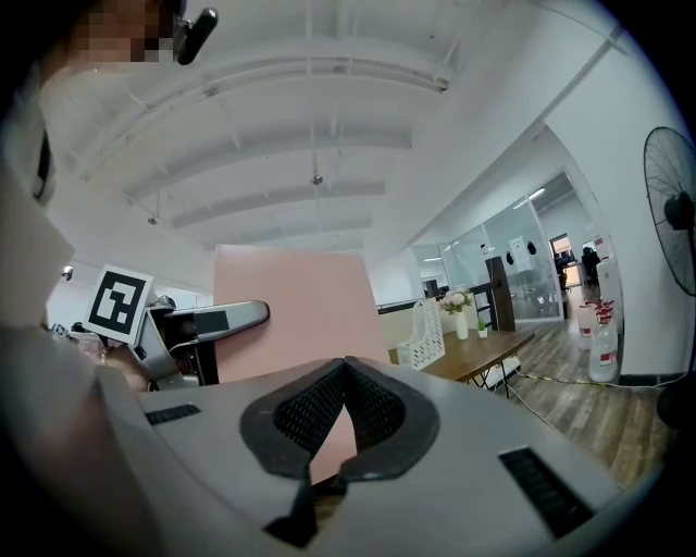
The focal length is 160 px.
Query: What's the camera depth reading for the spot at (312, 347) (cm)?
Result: 20.0
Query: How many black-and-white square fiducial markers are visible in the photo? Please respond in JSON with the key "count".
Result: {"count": 1}
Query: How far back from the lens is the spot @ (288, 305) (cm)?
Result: 20.8
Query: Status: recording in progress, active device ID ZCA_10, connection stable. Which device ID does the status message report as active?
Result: ZCA_10
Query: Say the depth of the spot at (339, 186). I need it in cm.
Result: 339.3
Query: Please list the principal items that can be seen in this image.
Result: The items in view include gripper jaws, a pink panel, a square marker, a wooden table, a white perforated holder, a vase of flowers and a black fan.
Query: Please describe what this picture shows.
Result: A wide-angle view past a pair of dark gripper jaws shows a pink panel, a second gripper-like device and an indoor space with a white ceiling.
